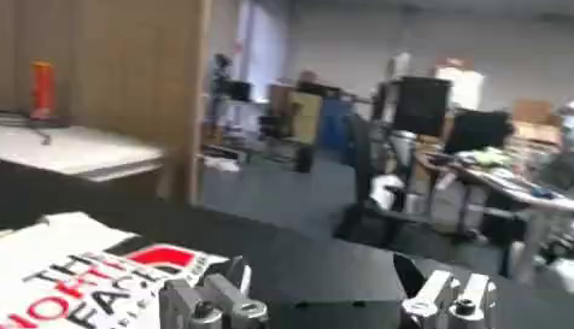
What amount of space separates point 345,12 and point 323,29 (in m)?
0.48

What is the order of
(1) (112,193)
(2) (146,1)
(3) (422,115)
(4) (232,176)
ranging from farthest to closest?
(4) (232,176) → (3) (422,115) → (2) (146,1) → (1) (112,193)

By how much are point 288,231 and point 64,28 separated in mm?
1512

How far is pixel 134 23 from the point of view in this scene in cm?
160.6

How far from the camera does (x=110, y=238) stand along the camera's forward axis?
0.55 metres

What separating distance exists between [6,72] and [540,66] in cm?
736.6

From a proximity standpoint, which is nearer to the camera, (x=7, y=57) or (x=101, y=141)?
(x=101, y=141)

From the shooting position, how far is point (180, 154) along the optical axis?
1394mm

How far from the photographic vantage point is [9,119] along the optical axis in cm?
140.4

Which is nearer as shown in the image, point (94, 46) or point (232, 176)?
point (94, 46)

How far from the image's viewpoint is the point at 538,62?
645.9cm

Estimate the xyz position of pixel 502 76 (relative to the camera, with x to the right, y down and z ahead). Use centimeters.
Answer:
(370.6, -151.2, 659.1)

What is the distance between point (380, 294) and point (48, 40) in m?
1.79

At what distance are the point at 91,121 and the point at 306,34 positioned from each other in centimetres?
605.5

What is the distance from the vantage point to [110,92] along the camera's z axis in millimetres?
1675

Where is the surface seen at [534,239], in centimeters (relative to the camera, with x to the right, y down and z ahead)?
(102.3, 30.8, 156.5)

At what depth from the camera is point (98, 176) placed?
1015 mm

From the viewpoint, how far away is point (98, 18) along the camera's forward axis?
1633 mm

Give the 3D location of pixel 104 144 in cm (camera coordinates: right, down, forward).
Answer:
(-58.8, -6.6, 128.8)

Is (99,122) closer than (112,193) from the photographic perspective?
No

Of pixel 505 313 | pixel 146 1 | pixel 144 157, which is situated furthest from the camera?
pixel 146 1

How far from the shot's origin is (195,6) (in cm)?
154.9

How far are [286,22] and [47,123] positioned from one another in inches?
254.60
